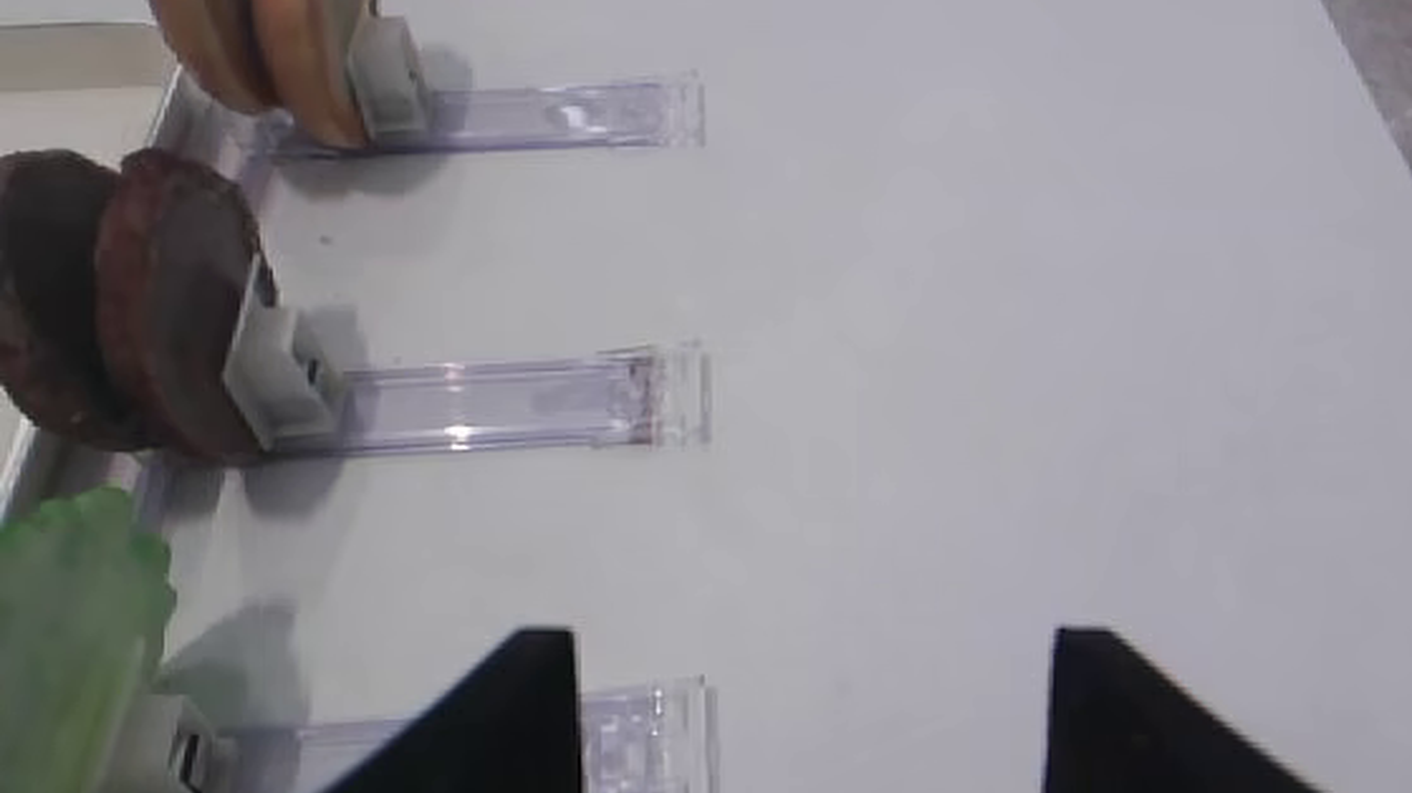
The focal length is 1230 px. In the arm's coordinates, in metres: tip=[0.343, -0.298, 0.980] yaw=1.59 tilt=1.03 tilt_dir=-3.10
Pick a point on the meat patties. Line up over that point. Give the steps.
Meat patties: at (137, 299)
Going straight down, the gripper lands: below the picture
Offset right in the picture ≈ -0.178 m
Offset up in the picture ≈ 0.170 m
Picture right, in the arm's axes = (cos(yaw), sin(yaw)) = (cos(1.59), sin(1.59)) = (-0.019, 1.000)
Picture up, in the arm's axes = (-sin(yaw), cos(yaw)) = (-1.000, -0.019)
Move = offset right × picture right + offset up × picture up = -0.178 × (-0.019, 1.000) + 0.170 × (-1.000, -0.019) = (-0.167, -0.181) m
Target = tip + move = (0.343, -0.298) + (-0.167, -0.181) = (0.176, -0.479) m
Length of the move = √((-0.167)² + (-0.181)²) = 0.246 m
Lined up already (within 0.02 m)? 0.246 ≥ 0.02, so no
